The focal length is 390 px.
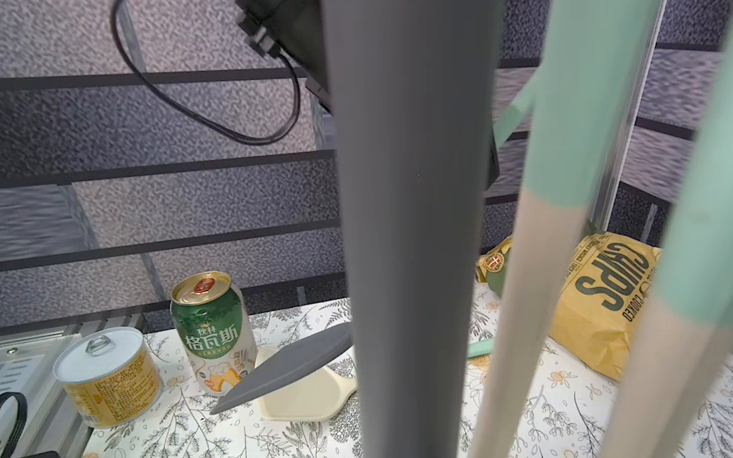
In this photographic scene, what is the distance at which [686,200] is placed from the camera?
0.053 meters

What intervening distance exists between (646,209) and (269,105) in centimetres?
55.4

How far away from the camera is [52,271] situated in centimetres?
51.8

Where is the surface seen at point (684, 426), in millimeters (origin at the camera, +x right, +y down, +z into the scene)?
(58, 33, 61)

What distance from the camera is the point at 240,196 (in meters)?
0.526

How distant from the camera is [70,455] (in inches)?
14.74

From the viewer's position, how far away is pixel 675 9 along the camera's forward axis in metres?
0.497

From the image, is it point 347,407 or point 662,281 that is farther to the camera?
point 347,407

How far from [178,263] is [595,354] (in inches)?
21.01

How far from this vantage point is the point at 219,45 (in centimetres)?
46.3

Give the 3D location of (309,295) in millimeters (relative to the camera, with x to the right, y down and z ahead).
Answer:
(-85, 99, 603)

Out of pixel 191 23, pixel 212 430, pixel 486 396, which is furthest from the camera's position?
pixel 191 23

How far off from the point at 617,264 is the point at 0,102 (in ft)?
2.250

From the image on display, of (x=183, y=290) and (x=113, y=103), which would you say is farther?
(x=113, y=103)

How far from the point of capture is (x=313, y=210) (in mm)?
553

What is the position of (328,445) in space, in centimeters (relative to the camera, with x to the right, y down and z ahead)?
(-3.5, 19.3, 35.1)

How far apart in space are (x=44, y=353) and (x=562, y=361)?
25.02 inches

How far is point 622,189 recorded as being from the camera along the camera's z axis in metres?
0.598

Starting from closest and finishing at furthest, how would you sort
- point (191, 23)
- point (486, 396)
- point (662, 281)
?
point (662, 281) < point (486, 396) < point (191, 23)

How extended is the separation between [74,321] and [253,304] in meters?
0.227

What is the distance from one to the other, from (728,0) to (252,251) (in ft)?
2.132

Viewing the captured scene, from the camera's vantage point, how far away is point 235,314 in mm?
388
